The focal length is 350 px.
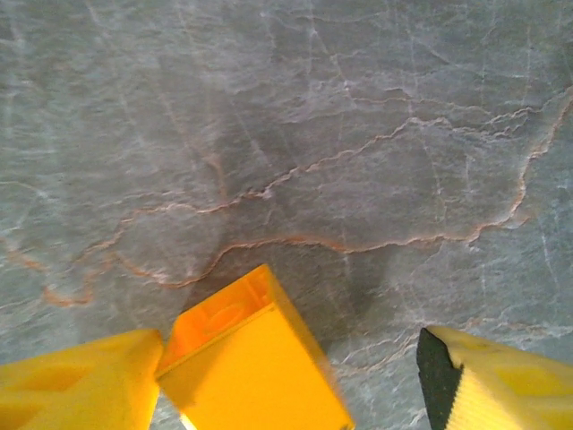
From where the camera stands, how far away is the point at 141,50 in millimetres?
95

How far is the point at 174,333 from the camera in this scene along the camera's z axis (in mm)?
92

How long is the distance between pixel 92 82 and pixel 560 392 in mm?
126

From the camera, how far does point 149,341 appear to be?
3.49 inches

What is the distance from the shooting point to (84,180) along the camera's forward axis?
0.10 m

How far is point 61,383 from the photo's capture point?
7.3 centimetres

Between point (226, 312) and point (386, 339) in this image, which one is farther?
point (386, 339)

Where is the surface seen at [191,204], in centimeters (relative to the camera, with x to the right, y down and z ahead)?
(-2.6, -0.3, 10.2)

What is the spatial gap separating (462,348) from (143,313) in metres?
0.09

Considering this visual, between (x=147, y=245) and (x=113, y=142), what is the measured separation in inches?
1.19

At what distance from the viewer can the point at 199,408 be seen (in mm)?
78

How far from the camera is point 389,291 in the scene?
113mm

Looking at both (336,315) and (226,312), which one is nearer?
(226,312)

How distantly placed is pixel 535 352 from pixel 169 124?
0.468 feet

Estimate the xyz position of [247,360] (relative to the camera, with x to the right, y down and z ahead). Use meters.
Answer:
(-0.008, 0.032, 0.077)

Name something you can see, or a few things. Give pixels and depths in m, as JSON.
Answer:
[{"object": "yellow lego", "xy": [251, 367], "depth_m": 0.077}]

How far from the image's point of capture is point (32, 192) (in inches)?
3.83
